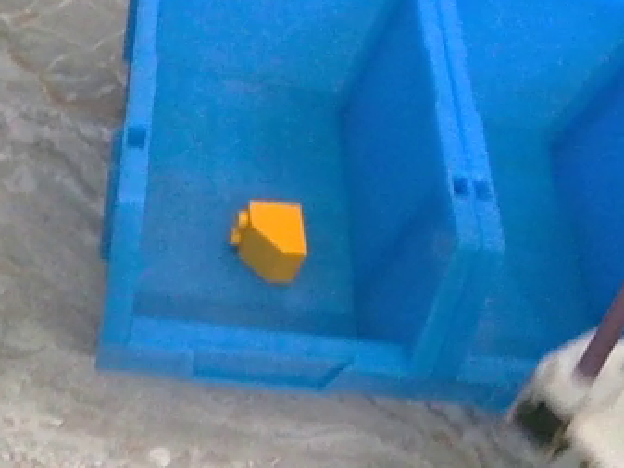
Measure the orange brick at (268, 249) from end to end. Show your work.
Real size ≈ 4.4 cm
Edges: (268, 200), (268, 282)
Apparent size = 282 - 200 = 82 px
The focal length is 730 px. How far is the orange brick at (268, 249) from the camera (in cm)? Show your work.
Distance = focal length * real size / apparent size = 730 * 4.4 / 82 = 39.2 cm
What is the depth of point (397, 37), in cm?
39.5
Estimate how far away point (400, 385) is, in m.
0.347
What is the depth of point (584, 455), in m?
0.259
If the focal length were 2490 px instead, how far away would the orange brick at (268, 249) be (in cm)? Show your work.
Distance = focal length * real size / apparent size = 2490 * 4.4 / 82 = 133.6 cm
